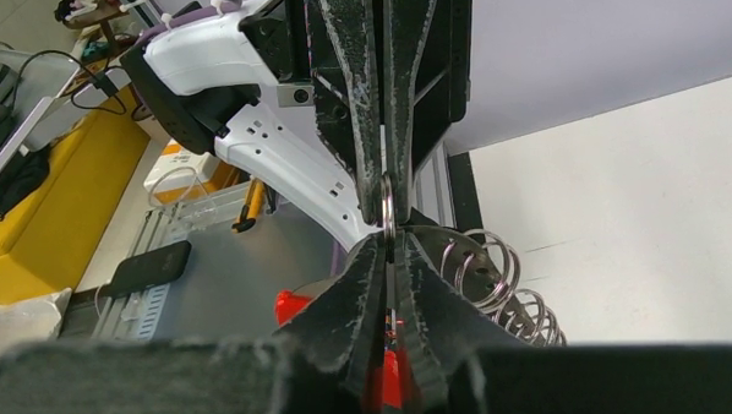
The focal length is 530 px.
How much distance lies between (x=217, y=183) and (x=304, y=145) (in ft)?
2.677

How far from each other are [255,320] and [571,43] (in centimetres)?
58.4

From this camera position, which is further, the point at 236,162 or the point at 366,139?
the point at 236,162

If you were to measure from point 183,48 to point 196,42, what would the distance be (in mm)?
23

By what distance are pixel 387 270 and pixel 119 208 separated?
2.725 m

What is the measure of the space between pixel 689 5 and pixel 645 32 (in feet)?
0.205

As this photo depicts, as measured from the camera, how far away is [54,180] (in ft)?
7.514

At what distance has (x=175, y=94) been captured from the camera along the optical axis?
0.499 metres

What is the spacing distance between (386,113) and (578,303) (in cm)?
48.2

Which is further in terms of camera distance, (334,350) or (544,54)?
(544,54)

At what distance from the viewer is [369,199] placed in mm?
154

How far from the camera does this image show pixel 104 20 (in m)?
2.490

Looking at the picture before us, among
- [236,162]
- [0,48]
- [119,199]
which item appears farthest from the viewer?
[119,199]

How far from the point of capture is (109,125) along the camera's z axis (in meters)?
2.644

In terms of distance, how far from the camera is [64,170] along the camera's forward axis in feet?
7.674

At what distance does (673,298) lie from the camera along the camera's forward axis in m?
0.527

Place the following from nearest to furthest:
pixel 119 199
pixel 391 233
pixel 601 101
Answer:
pixel 391 233
pixel 601 101
pixel 119 199

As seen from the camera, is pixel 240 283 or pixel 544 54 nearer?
pixel 544 54

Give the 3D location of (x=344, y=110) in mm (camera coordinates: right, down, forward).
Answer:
(-8, -38, 206)

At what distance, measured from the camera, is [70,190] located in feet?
7.692

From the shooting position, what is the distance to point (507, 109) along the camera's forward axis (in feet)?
2.644

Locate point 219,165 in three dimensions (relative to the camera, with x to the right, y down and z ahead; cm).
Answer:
(-36.5, -10.4, 134.3)

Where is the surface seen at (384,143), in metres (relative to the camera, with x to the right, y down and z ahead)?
(0.006, -0.019, 0.159)
